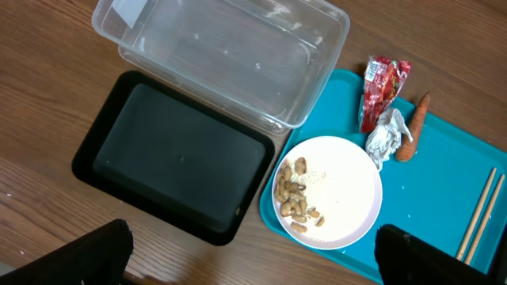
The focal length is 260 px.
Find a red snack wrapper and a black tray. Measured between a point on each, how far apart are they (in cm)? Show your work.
Red snack wrapper: at (388, 70), depth ≈ 42.3 cm
Black tray: at (168, 154), depth ≈ 42.8 cm
Offset in the image plane ≈ 39.1 cm
Depth offset = 42.8 - 42.3 = 0.5 cm
Total distance = √(offset in the image plane² + depth offset²) = √(39.1² + 0.5²) = 39.1 cm
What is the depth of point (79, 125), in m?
0.422
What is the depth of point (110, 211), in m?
0.417
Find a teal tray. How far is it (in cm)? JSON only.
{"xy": [432, 185], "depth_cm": 45.9}
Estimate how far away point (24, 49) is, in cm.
42.5
